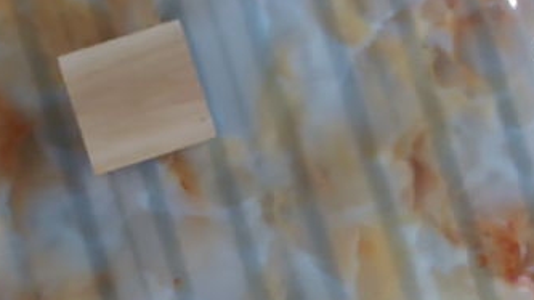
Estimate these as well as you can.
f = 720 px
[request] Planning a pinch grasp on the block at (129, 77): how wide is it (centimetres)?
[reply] 5.8 centimetres.
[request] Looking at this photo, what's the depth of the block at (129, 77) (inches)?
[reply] 13.3 inches.
